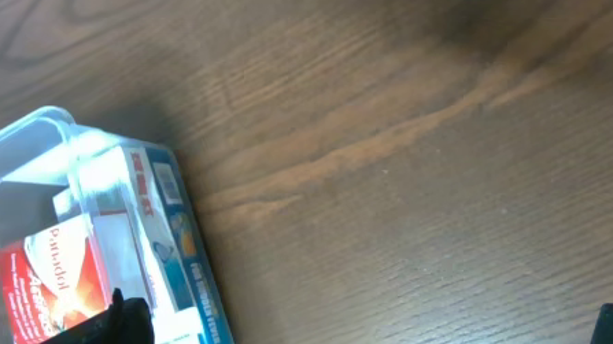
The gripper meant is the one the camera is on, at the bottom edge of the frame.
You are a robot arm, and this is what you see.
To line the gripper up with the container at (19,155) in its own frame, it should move 0.236 m to the left and 0.039 m down.
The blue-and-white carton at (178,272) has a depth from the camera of 0.299 m.
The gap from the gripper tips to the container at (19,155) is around 0.311 m.
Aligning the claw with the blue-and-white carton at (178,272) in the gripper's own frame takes 0.131 m to the left and 0.113 m down.
